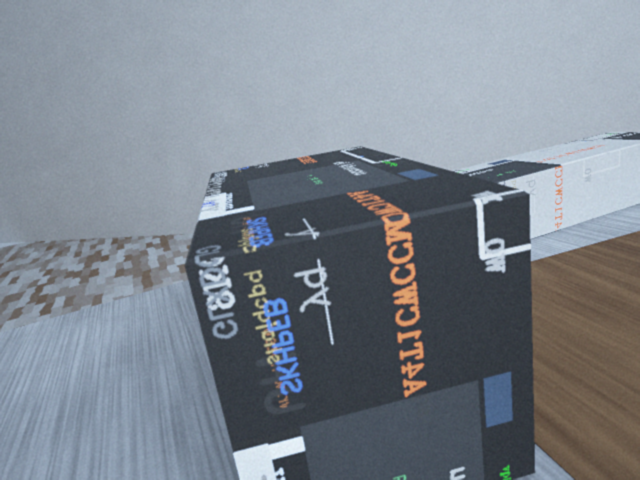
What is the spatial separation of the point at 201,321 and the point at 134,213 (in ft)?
11.856

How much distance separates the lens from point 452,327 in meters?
0.095

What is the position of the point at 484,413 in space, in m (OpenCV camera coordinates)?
(0.037, 0.039, 0.103)

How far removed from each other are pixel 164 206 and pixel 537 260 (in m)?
3.325

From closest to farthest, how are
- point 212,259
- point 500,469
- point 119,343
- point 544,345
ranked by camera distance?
point 212,259
point 500,469
point 544,345
point 119,343

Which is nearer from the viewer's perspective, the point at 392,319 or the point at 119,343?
the point at 392,319

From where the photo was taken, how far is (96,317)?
0.250 m

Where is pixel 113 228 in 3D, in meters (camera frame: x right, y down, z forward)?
(-1.594, -0.089, 3.547)

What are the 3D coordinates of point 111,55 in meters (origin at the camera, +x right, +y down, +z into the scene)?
(-1.379, -1.220, 3.039)

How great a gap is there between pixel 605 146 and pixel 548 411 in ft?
0.709

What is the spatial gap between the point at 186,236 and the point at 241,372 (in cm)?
329.6

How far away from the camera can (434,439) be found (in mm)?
103

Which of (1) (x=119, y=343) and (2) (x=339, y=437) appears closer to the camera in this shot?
(2) (x=339, y=437)

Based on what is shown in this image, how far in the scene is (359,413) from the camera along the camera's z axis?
9.7 cm

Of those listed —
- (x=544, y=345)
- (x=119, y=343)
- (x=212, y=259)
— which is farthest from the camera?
(x=119, y=343)

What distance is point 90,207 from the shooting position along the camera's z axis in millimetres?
3555

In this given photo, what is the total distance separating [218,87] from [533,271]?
290.3cm

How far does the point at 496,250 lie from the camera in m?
0.093

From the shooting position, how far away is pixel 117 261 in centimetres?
291.5

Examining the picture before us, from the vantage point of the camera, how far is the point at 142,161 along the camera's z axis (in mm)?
3242

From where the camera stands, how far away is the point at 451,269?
0.092 metres

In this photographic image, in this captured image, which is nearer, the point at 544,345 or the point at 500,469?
the point at 500,469

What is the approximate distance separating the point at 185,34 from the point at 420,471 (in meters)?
3.126
